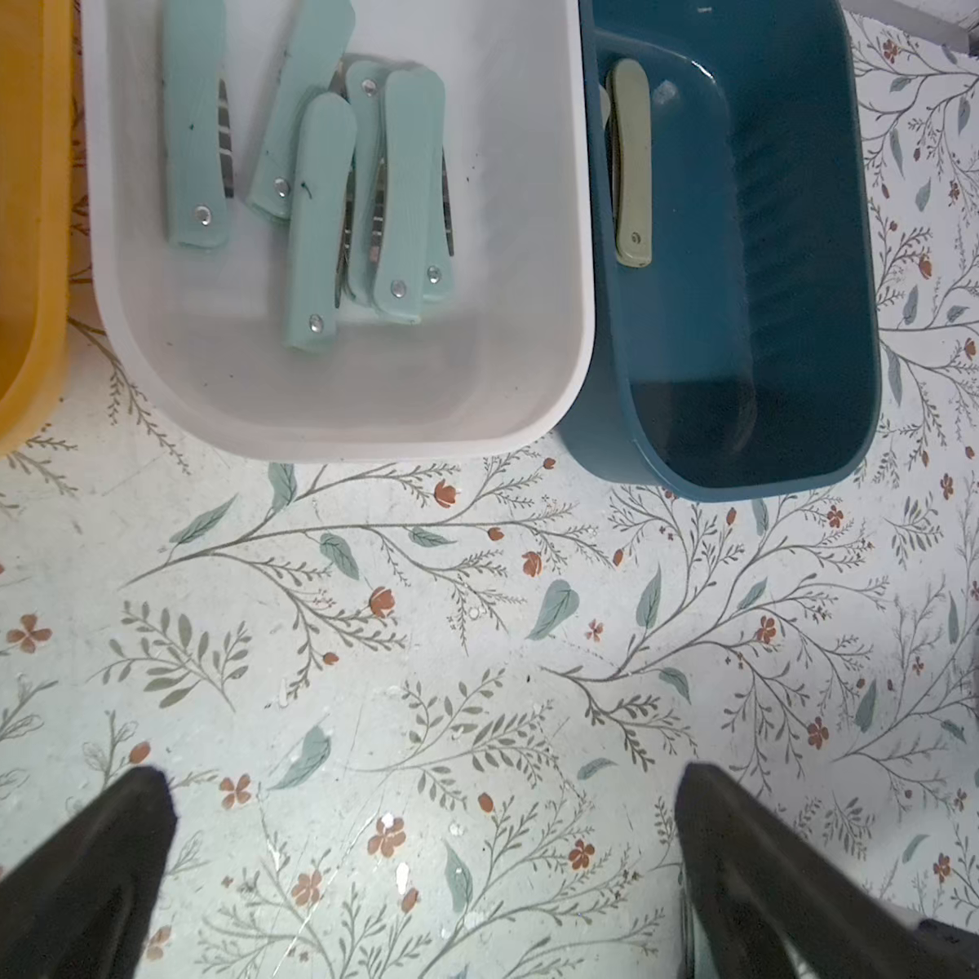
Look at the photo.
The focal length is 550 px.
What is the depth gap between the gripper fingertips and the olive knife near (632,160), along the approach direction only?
roughly 25.9 centimeters
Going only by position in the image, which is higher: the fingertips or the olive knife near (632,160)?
the olive knife near (632,160)
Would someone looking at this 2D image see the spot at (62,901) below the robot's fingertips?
yes
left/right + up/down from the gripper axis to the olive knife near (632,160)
right 10.0 centimeters, up 10.1 centimeters
